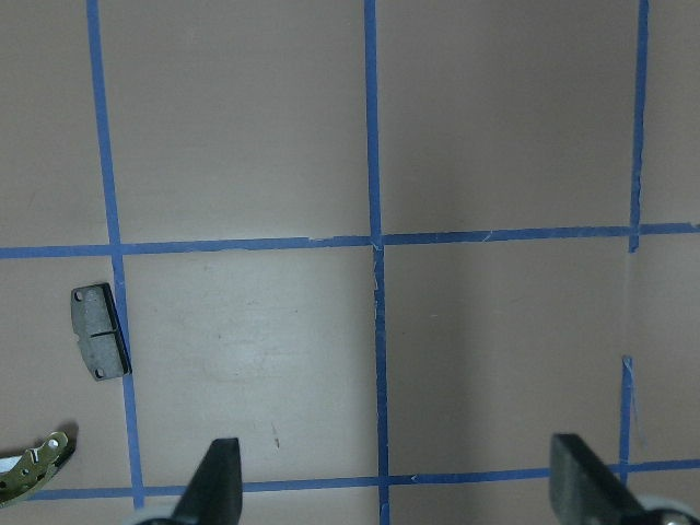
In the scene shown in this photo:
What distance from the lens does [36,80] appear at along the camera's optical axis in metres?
0.438

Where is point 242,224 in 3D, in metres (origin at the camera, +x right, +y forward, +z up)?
(-0.103, 0.462, 0.034)

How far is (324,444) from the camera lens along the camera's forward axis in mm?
493

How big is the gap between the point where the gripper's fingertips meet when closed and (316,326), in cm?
32.0

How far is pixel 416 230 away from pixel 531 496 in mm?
294

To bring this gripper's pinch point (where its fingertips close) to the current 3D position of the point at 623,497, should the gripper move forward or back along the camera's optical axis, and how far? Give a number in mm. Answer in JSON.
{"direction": "back", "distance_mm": 49}

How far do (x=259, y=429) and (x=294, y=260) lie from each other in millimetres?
168

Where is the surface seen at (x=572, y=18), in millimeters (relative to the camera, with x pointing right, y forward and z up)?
(193, 447, 216)

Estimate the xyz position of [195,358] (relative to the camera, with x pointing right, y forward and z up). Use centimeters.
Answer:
(-15.0, 47.7, -9.1)

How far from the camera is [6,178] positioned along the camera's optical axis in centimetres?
44.9

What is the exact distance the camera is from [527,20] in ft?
1.463

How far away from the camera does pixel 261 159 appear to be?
1.491 ft

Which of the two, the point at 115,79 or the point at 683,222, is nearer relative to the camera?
the point at 115,79

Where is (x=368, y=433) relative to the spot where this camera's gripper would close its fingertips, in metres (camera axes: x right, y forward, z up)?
(0.001, 0.333, -0.109)

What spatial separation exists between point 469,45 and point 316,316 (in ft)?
0.921

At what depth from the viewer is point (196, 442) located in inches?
19.23

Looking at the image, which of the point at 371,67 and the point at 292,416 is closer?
the point at 371,67

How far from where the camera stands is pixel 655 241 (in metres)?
0.478

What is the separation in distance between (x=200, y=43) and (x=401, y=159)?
20.2cm

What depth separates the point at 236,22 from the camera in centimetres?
43.8

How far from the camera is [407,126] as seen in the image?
1.492 feet

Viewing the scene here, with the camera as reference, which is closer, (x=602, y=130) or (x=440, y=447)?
(x=602, y=130)

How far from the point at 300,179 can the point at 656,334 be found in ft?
1.225

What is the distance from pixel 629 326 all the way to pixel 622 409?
8.4 centimetres

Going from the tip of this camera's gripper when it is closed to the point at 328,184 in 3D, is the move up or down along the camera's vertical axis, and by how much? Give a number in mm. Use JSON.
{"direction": "up", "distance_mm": 129}
